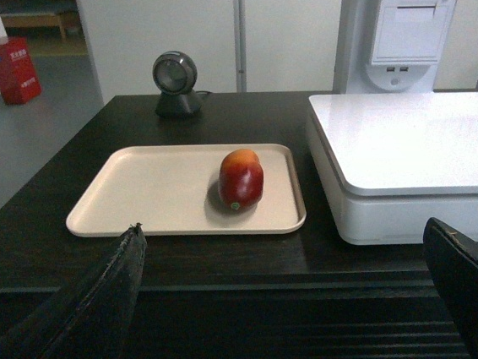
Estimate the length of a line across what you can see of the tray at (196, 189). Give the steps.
Real span ≈ 30.5 cm
Edge pixels: (85, 191), (300, 188)
Apparent span = √((300 - 85)² + (191 - 188)²) = 215 px
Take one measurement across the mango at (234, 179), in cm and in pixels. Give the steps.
Real span ≈ 5.8 cm
Edge pixels: (219, 179), (263, 179)
Apparent span = 263 - 219 = 44 px
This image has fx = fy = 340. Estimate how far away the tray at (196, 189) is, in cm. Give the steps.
Distance from the camera = focal length · real span / apparent span = 340 · 30.5 / 215 = 48.2 cm
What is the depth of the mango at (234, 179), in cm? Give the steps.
Distance from the camera = focal length · real span / apparent span = 340 · 5.8 / 44 = 44.8 cm
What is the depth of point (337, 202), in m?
0.39
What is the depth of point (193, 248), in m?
0.40
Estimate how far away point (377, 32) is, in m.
0.56
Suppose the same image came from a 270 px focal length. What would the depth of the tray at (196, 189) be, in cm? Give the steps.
Distance from the camera = focal length · real span / apparent span = 270 · 30.5 / 215 = 38.3 cm
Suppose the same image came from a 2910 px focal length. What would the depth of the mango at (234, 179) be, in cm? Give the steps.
Distance from the camera = focal length · real span / apparent span = 2910 · 5.8 / 44 = 383.6 cm
